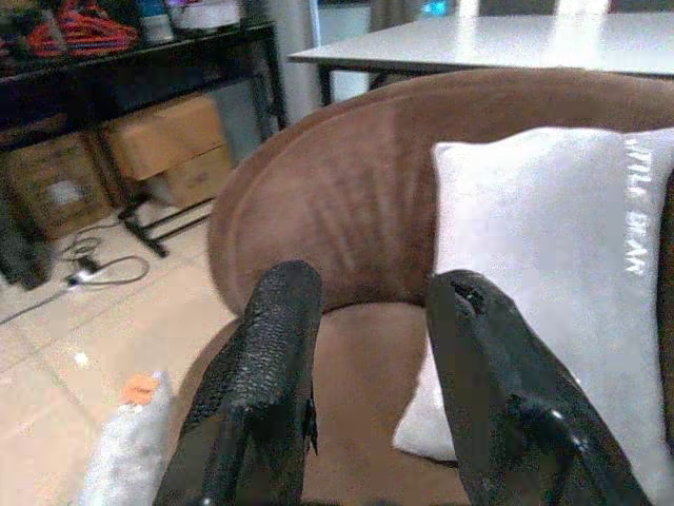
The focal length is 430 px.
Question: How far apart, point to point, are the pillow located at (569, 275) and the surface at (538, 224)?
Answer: 6.4 centimetres

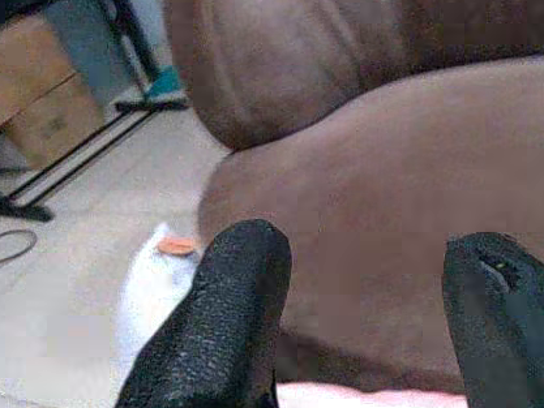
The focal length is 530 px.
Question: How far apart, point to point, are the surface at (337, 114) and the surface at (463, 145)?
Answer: 24.9 centimetres

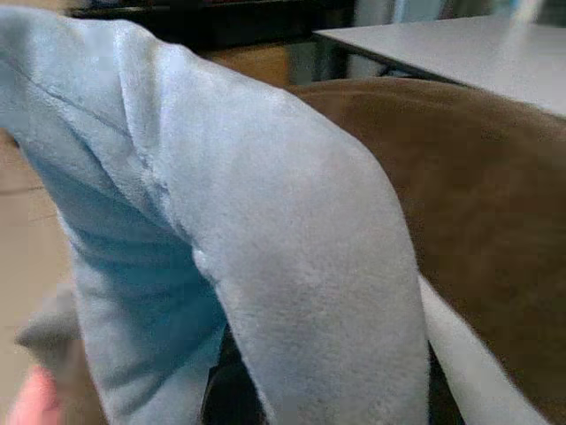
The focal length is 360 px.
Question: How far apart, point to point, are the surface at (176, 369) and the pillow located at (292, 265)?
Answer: 7.7 centimetres

